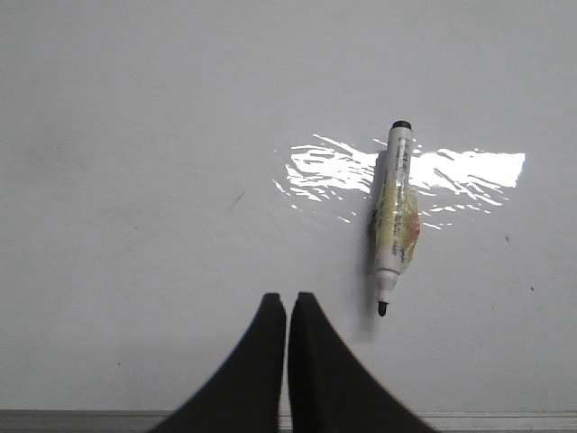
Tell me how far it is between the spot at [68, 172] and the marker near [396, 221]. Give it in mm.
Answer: ~216 mm.
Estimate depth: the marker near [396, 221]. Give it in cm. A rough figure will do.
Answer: ~27 cm.
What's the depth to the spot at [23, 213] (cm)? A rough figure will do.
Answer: ~28 cm.
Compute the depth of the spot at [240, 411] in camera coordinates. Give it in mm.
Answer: ~65 mm.
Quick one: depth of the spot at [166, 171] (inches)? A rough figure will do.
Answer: ~12 in.
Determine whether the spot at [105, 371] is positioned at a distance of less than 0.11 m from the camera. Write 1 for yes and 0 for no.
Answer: 0
